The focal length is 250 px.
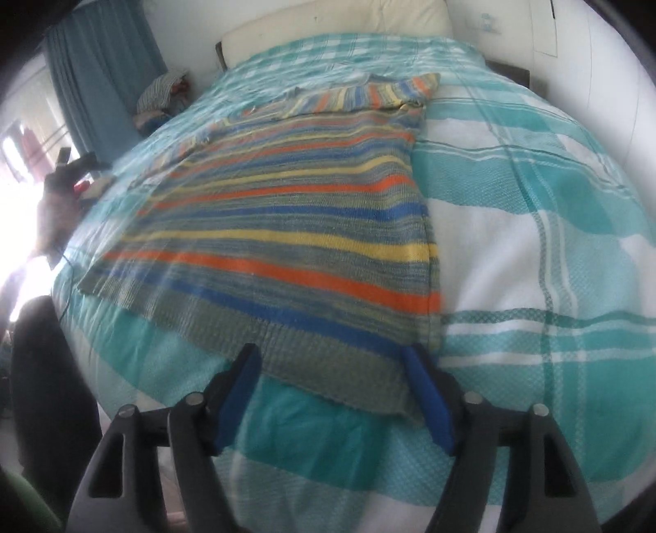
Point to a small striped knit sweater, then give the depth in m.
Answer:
(287, 222), 0.159 m

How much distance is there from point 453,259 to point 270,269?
0.327ft

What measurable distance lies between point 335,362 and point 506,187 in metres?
0.162

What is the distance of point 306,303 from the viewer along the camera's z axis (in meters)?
0.125

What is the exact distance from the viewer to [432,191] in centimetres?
15.0

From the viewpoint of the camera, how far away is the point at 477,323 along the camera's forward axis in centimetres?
9.8

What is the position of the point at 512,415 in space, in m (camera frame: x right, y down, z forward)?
(0.062, 0.046, 0.060)

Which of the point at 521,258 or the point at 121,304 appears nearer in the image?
the point at 521,258

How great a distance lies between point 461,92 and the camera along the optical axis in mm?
266

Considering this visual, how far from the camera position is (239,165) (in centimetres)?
23.3

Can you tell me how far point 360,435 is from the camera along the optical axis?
0.090 m

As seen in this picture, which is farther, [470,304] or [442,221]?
[442,221]

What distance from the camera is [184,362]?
12.1cm

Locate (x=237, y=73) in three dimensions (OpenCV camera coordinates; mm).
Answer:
(-620, -1358, 1152)

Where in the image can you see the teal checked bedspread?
(554, 246)

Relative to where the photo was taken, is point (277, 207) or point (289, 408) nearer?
point (289, 408)

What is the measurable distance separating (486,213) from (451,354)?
0.301 feet

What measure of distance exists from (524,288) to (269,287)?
13.5 centimetres

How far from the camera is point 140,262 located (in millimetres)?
185
